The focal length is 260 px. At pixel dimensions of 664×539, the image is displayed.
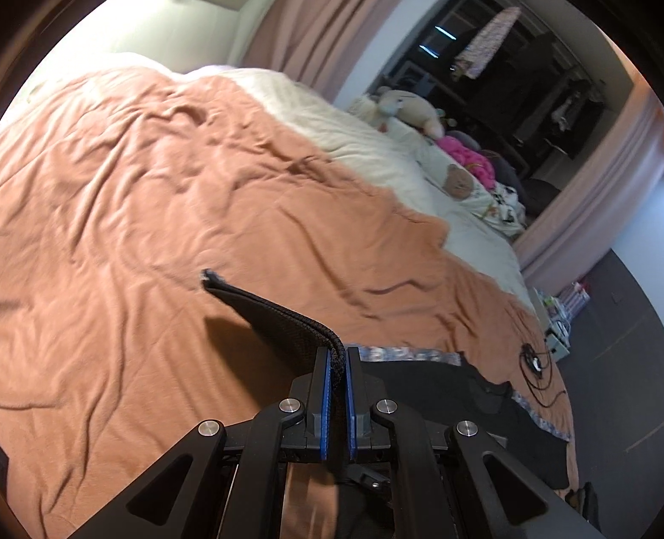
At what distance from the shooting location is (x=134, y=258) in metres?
0.25

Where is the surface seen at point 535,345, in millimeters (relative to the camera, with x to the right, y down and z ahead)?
(663, 235, 631)

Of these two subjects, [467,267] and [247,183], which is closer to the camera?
[247,183]

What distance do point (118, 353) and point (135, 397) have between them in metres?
0.05

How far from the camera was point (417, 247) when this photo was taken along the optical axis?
0.55 metres

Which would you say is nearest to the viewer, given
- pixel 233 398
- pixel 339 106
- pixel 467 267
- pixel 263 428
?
pixel 263 428

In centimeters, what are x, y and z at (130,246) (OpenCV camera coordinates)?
(-24.5, -3.2, 24.9)

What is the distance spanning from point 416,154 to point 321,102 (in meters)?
0.63

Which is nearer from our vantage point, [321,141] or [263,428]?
[263,428]

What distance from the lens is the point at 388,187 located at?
0.62 m

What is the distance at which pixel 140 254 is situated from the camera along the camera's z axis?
0.25 m

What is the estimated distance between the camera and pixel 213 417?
7.63 inches

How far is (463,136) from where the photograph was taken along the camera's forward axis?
53.79 inches

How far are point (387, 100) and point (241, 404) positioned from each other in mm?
1328

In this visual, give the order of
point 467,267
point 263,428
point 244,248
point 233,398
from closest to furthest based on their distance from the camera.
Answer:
point 263,428 → point 233,398 → point 244,248 → point 467,267

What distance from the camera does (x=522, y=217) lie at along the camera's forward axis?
52.84 inches

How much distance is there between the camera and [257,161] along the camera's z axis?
0.48m

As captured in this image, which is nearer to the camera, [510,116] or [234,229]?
[234,229]

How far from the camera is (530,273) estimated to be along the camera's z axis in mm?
1308

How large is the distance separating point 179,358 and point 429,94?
218.7cm

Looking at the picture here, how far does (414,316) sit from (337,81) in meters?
1.17

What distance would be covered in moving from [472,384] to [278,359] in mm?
340

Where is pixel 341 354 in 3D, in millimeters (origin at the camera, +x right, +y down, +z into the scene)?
(4, 37, 111)
